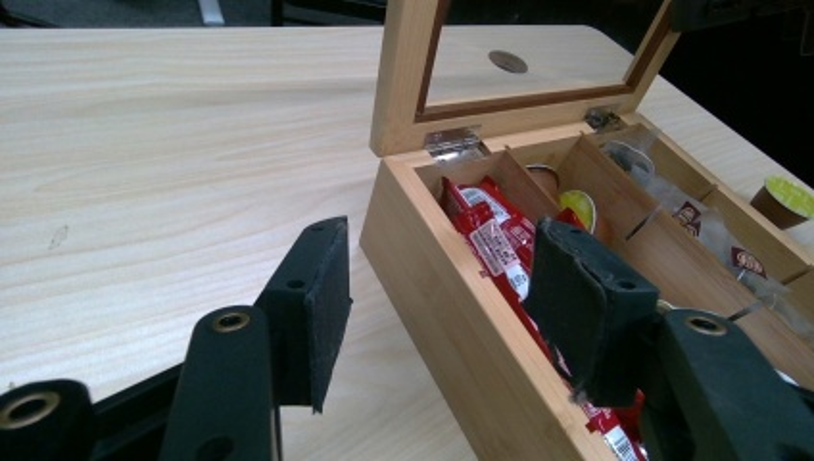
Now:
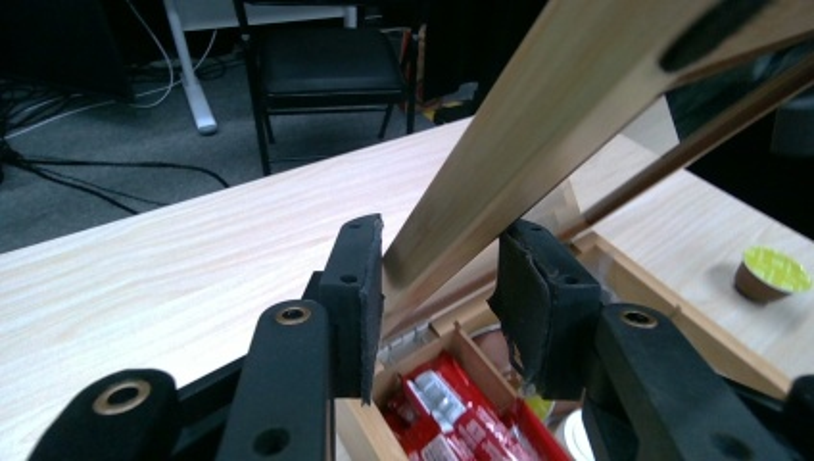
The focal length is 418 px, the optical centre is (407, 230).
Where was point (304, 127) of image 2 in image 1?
hidden
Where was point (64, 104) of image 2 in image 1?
out of view
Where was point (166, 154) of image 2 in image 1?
hidden
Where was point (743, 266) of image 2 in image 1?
[765, 188]
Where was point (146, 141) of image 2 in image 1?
[146, 26]
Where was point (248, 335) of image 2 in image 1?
[276, 152]
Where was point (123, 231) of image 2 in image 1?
[148, 38]
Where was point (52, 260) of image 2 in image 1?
[69, 45]
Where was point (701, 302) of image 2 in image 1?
hidden
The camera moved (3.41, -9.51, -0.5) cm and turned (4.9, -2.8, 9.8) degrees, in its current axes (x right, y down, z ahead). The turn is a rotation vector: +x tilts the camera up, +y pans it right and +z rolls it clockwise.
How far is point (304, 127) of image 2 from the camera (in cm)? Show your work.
Match in image 1: hidden, so can't triangulate
Estimated depth ≈ 168.7 cm
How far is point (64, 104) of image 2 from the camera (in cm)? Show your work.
Match in image 1: out of view, so can't triangulate
Estimated depth ≈ 160.8 cm
